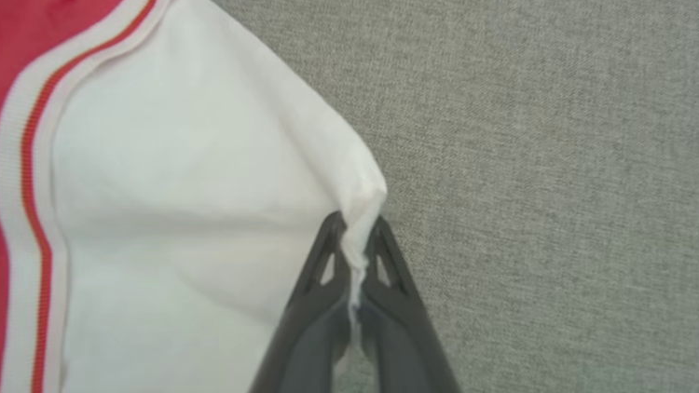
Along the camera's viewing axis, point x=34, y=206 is 13 cm out.
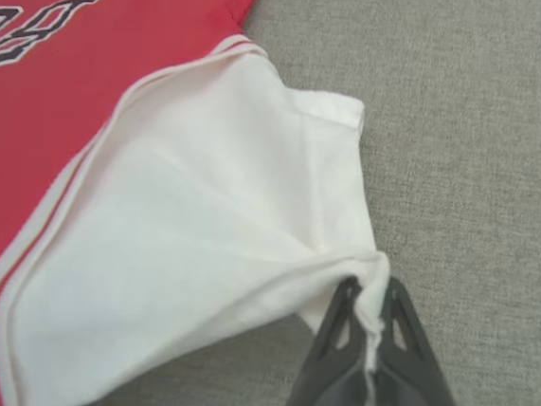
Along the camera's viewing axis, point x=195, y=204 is 15 cm out.
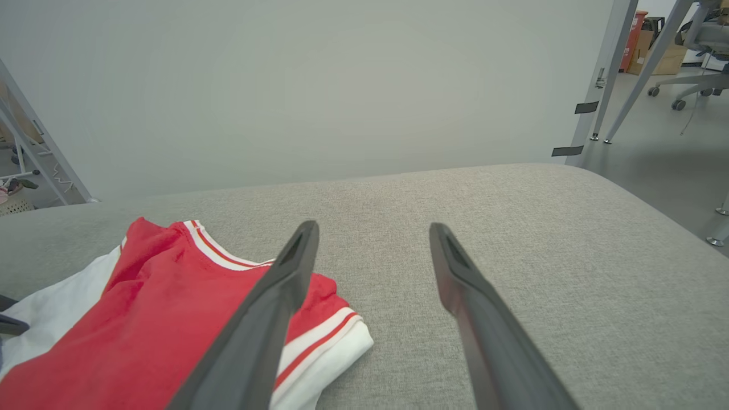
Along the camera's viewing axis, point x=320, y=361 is 15 cm out.
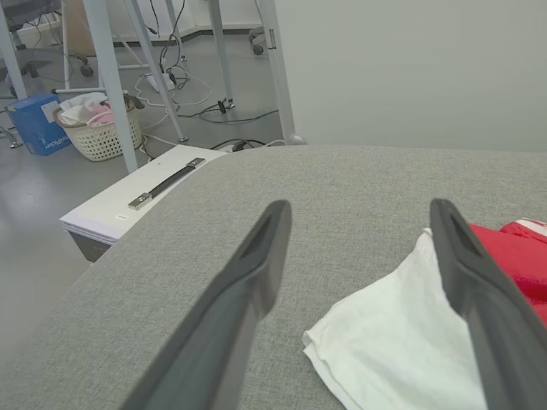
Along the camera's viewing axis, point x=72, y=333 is 29 cm out.
